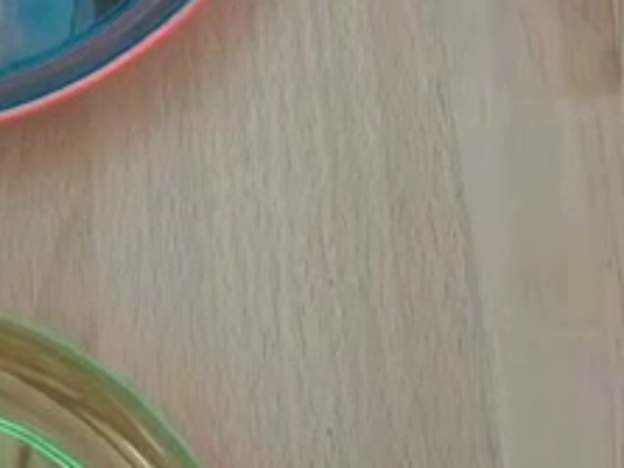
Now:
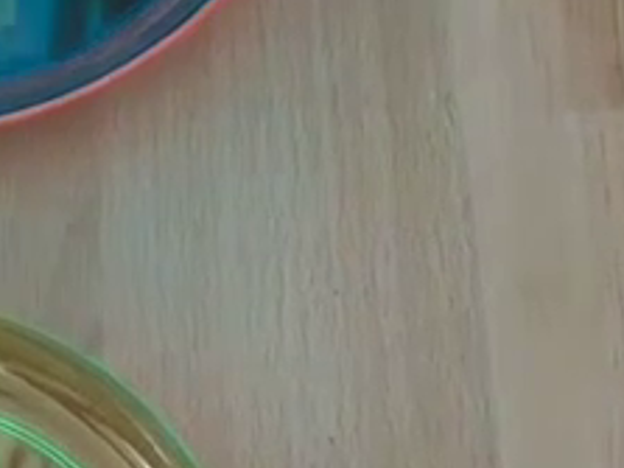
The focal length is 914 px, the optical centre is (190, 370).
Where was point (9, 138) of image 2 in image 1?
[0, 137]
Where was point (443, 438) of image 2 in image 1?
[442, 427]
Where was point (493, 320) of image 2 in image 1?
[493, 309]
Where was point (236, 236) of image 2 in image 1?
[229, 230]
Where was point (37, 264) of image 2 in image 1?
[31, 263]
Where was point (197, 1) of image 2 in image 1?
out of view
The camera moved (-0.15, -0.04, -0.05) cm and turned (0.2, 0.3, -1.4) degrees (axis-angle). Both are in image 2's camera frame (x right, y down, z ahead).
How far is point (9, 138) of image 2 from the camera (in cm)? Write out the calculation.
Same point in image 1: (0, 137)
Lens distortion: small
With the camera's turn undone = (0, 137) rotated by (-0.2, -0.3, 1.4) degrees = (1, 136)
Shift in x = 1 − 9 = -8 px, too small to triangulate
Depth by eye ≈ 19.7 cm
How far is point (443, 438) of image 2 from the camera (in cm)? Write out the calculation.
Same point in image 1: (442, 427)
Lens distortion: small
With the camera's turn undone = (442, 427) rotated by (-0.2, -0.3, 1.4) degrees = (435, 436)
Shift in x = 435 − 443 = -8 px, too small to triangulate
Depth by eye ≈ 17.0 cm
